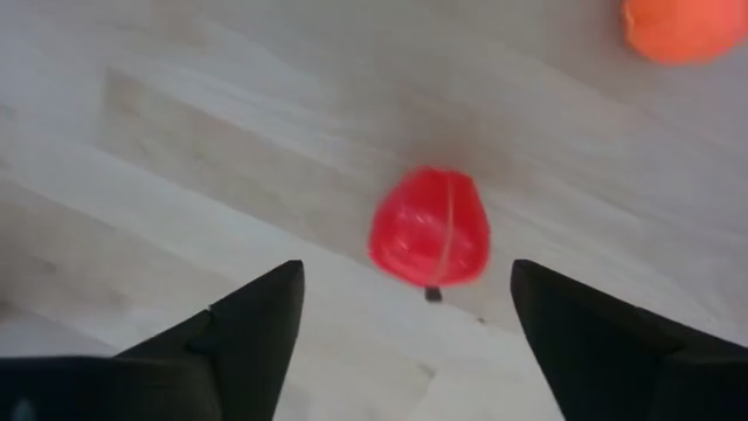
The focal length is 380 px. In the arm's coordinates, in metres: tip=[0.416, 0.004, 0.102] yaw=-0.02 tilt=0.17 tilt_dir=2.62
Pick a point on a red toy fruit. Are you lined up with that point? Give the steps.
Red toy fruit: pixel (429, 243)
Spot straight below the gripper: (421, 222)
Error right in the picture ≈ 0.004 m
Error up in the picture ≈ -0.009 m
Picture right, in the arm's axes = (cos(yaw), sin(yaw)) = (cos(-0.02), sin(-0.02)) = (1.000, -0.020)
Picture up, in the arm's axes = (-sin(yaw), cos(yaw)) = (0.020, 1.000)
Move = error right × picture right + error up × picture up = 0.004 × (1.000, -0.020) + (-0.009) × (0.020, 1.000) = (0.004, -0.009) m
Goal = tip + move = (0.416, 0.004) + (0.004, -0.009) = (0.420, -0.005) m
Length of the move = √(0.004² + (-0.009)²) = 0.010 m
Lined up (within 0.02 m)? 0.010 < 0.02, so yes
